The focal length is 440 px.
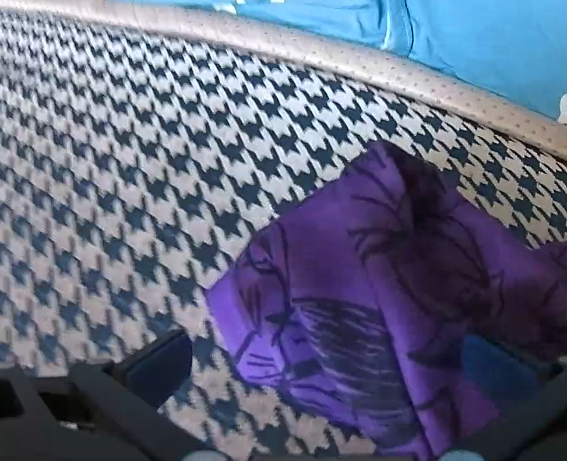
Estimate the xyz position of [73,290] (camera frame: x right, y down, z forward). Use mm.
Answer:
(-116, 32, 218)

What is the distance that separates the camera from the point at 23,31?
0.361 meters

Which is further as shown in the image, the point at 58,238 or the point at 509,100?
the point at 509,100

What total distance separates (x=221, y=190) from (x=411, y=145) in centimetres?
12.1

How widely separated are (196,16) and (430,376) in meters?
0.335

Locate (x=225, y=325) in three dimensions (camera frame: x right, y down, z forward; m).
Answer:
(-0.026, 0.042, 0.191)

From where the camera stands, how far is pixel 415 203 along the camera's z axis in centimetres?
16.5

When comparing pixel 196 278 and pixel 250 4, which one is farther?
pixel 250 4

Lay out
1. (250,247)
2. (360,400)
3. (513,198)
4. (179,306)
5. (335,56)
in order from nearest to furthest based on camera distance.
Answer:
(360,400), (250,247), (179,306), (513,198), (335,56)

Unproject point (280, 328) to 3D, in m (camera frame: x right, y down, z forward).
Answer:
(-0.002, 0.038, 0.168)

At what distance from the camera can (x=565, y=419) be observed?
0.067 meters

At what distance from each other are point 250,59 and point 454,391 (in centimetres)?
27.3

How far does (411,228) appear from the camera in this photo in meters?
0.144

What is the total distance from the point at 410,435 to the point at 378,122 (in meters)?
0.203

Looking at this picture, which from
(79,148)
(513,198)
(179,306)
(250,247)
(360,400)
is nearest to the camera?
(360,400)

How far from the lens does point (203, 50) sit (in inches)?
12.66

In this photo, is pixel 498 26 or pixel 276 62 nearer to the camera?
pixel 498 26

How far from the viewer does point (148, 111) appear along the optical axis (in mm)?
286

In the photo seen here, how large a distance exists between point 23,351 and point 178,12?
0.296 meters

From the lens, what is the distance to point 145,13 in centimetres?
34.8

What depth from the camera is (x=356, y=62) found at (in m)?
0.298

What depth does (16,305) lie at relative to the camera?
0.698ft
